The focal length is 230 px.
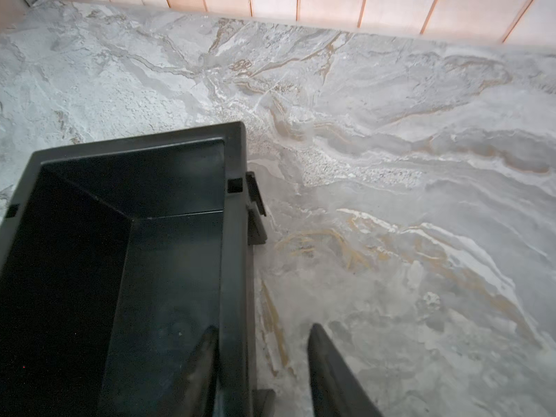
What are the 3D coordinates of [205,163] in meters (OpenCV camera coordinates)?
(-0.041, -0.023, 0.128)

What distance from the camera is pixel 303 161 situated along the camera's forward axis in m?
0.198

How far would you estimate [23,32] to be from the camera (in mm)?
347

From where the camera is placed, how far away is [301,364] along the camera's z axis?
0.144 metres

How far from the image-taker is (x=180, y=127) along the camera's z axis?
9.02 inches

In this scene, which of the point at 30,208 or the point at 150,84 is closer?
the point at 30,208

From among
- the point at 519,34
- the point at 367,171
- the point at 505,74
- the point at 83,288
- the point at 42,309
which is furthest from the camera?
the point at 519,34

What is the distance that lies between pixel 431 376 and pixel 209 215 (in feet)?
0.540

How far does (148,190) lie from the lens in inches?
5.70

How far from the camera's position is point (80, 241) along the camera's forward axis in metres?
0.133

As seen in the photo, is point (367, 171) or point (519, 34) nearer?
point (367, 171)

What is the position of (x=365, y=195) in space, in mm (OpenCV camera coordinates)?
(66, -9, 182)

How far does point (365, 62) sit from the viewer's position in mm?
236

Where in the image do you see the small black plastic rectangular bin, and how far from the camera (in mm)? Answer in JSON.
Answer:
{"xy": [233, 234], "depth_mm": 96}

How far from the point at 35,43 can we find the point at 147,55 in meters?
0.209

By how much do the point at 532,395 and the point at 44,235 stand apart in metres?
0.265

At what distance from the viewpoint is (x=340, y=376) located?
0.223 ft

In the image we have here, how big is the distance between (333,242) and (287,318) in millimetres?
58
